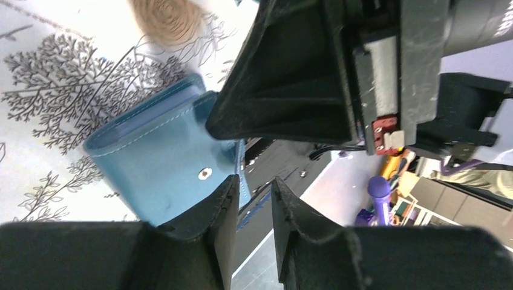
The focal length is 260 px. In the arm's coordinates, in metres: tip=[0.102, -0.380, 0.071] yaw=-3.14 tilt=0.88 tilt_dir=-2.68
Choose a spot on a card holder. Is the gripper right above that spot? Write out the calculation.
Card holder: pixel (161, 160)
Spot straight below the gripper: (212, 156)
Gap right in the picture ~ -0.032 m
Gap up in the picture ~ 0.010 m
Picture right, in the arm's axes = (cos(yaw), sin(yaw)) = (cos(-3.14), sin(-3.14)) = (-1.000, -0.002)
Picture up, in the arm's axes = (-sin(yaw), cos(yaw)) = (0.002, -1.000)
Move = gap right * picture right + gap up * picture up = -0.032 * (-1.000, -0.002) + 0.010 * (0.002, -1.000) = (0.032, -0.010) m
Goal = tip + move = (0.102, -0.380) + (0.032, -0.010) = (0.134, -0.390) m
Distance to move = sqrt(0.032**2 + (-0.010)**2) = 0.034 m
Lined up (within 0.02 m)? 0.034 >= 0.02, so no
